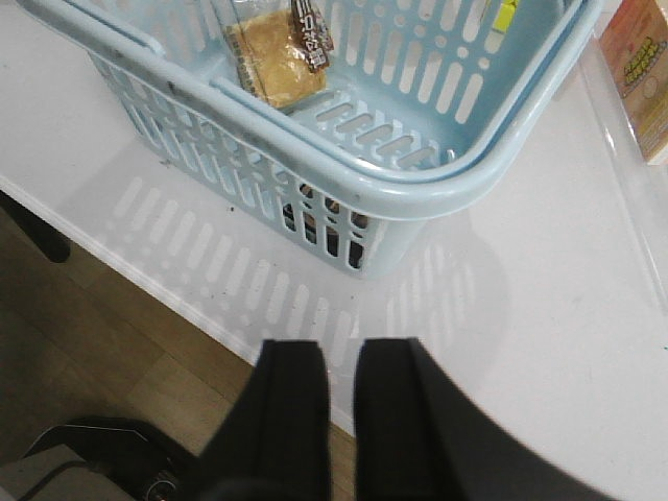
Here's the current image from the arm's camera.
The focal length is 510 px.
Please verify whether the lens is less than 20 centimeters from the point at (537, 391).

no

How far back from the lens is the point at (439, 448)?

approximately 7.7 centimeters

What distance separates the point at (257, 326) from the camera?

approximately 38.9 centimeters

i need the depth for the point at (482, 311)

approximately 40.2 centimeters

